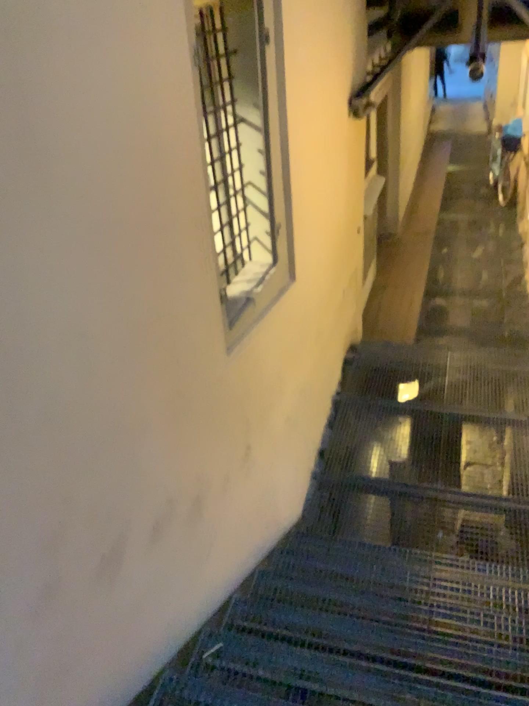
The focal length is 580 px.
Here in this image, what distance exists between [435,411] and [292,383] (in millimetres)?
1418

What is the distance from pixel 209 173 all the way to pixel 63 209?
1760 mm

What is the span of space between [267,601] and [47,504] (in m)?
1.51

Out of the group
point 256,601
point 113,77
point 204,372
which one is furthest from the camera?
point 256,601

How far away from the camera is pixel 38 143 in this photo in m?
1.35

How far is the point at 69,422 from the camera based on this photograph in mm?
1579

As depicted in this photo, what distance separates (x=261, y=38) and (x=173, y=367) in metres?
1.88

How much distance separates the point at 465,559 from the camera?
3.36m

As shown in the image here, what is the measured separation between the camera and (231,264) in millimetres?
3299

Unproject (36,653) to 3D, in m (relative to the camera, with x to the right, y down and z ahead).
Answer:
(-0.59, 0.79, 1.51)

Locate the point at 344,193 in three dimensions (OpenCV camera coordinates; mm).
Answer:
(654, -1226, 4711)

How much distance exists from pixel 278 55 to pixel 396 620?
111 inches

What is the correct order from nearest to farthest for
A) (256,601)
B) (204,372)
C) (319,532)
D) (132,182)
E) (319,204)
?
(132,182), (204,372), (256,601), (319,532), (319,204)

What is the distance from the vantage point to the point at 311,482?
425cm

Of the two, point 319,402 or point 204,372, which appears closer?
point 204,372

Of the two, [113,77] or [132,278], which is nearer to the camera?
[113,77]

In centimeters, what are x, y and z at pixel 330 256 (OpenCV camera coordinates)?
(52, -69, 454)

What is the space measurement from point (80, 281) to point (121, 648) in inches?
48.9

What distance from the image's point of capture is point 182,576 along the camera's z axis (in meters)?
2.41

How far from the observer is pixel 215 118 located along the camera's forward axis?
3016mm

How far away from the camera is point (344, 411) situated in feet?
15.8

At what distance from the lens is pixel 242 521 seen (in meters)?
3.11
